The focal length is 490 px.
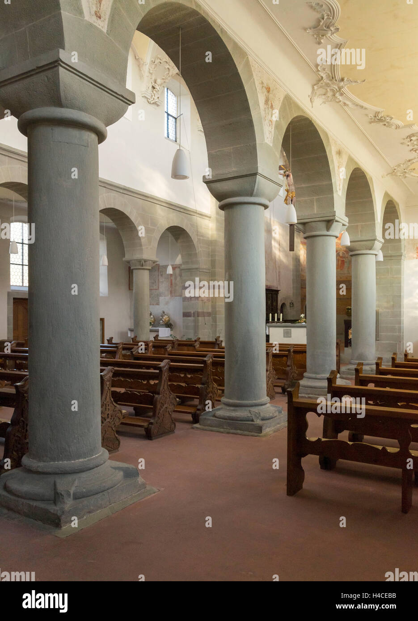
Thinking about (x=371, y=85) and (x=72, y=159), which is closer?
(x=72, y=159)

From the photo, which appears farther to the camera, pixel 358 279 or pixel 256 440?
pixel 358 279

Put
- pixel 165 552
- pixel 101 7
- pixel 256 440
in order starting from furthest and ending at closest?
pixel 256 440
pixel 101 7
pixel 165 552

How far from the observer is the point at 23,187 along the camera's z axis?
1095 cm

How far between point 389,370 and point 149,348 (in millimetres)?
5664

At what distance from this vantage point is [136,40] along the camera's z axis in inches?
537

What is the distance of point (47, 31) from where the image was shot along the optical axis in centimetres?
349

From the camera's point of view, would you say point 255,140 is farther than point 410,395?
Yes

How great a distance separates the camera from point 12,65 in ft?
11.8

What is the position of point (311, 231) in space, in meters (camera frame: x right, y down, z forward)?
(1.96, -1.51, 9.31)

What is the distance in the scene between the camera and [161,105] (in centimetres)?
1496

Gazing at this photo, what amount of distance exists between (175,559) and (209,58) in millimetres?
5448

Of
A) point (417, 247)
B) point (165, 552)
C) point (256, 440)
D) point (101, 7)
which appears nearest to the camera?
point (165, 552)

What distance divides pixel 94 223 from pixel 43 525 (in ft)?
7.16

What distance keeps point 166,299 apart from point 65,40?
16148 millimetres

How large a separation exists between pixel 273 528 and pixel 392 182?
488 inches

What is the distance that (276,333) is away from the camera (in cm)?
1408

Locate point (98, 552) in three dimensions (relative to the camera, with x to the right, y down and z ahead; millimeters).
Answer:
(-691, 1508, 3029)

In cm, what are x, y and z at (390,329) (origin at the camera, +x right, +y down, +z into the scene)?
(631, 67, 1684)

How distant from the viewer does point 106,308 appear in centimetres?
1899

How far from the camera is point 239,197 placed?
6266mm

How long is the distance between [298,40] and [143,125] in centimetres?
836

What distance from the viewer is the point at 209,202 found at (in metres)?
17.3
